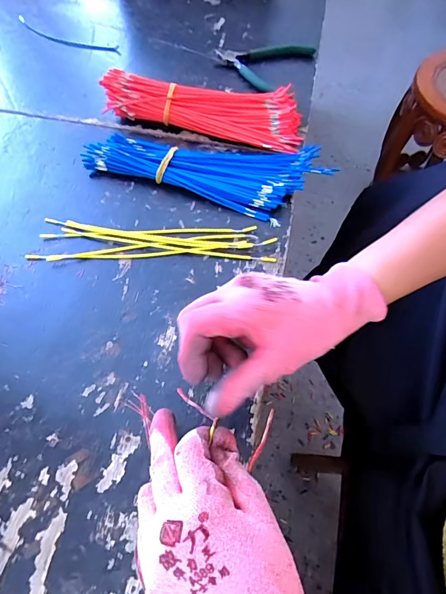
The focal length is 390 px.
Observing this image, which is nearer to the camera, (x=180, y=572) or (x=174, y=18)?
(x=180, y=572)

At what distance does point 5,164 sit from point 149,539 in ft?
1.481

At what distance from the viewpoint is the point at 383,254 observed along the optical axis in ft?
0.986

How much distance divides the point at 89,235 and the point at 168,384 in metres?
0.189

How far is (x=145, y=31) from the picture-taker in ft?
2.065

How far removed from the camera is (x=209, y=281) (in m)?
0.392

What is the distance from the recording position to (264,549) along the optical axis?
0.687ft

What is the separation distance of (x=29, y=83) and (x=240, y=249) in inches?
16.14

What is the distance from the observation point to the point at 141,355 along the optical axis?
0.354 m

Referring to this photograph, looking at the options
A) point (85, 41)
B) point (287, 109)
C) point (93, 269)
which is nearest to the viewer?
point (93, 269)

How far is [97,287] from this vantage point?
392 millimetres

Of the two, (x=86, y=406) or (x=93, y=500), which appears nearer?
(x=93, y=500)

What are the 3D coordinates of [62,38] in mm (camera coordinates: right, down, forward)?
(-258, -416, 628)

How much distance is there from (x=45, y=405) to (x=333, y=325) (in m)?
0.246

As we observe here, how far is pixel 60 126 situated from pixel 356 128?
1104 millimetres

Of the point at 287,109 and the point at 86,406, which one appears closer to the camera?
the point at 86,406

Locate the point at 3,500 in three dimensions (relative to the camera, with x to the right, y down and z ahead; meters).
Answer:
(-0.166, 0.154, 0.296)

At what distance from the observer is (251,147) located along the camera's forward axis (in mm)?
482

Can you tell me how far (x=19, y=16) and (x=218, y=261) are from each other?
0.587 metres

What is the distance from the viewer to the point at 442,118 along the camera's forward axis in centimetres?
82.1

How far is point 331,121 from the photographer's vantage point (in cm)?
132.8

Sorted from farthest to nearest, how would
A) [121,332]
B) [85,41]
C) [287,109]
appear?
[85,41] > [287,109] > [121,332]

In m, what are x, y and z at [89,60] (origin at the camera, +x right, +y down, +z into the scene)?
(-0.199, -0.352, 0.582)
